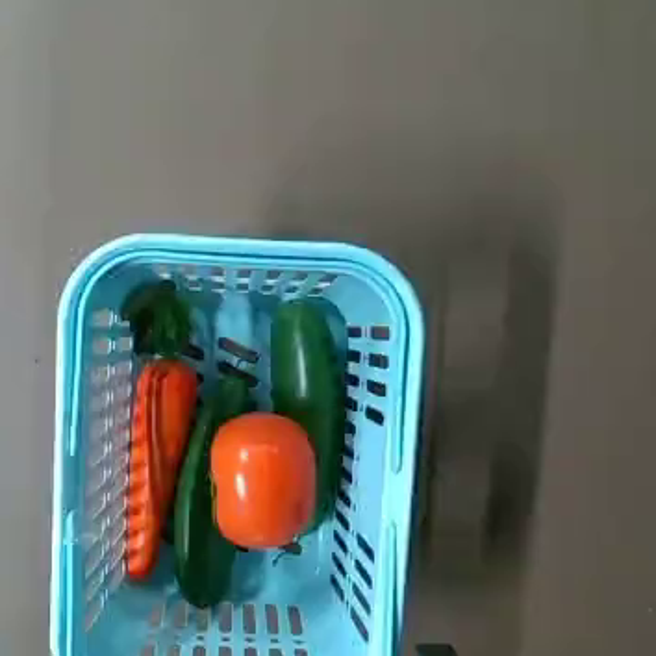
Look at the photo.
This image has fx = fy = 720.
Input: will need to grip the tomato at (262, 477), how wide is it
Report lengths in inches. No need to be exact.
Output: A gripper closing on the tomato at (262, 477) needs an opening of about 3 inches.
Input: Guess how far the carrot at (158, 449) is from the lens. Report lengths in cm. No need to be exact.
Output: From the lens, the carrot at (158, 449) is about 51 centimeters away.
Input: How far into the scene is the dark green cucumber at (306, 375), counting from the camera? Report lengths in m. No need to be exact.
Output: The camera is separated from the dark green cucumber at (306, 375) by 0.50 meters.
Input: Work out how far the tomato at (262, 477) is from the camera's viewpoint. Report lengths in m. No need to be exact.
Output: From the lens, the tomato at (262, 477) is about 0.45 meters away.
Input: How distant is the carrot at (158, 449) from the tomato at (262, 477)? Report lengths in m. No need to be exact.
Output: The actual distance between the tomato at (262, 477) and the carrot at (158, 449) is close to 0.10 meters.
